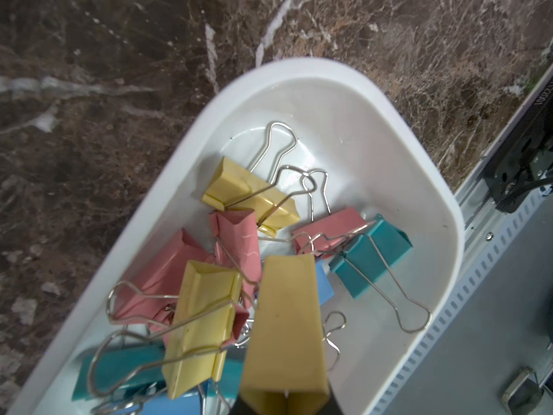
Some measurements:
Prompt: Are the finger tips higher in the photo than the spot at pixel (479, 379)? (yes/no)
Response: Yes

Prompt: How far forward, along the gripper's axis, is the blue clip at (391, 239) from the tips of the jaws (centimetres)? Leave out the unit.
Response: 6.0

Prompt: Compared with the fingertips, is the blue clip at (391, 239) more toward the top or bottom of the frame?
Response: Top

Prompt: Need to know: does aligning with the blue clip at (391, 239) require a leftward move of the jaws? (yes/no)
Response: No

